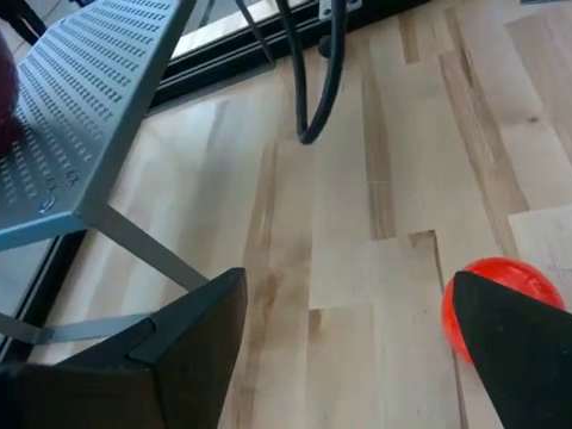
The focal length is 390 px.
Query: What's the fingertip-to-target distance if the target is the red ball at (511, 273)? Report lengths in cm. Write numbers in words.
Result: eleven centimetres
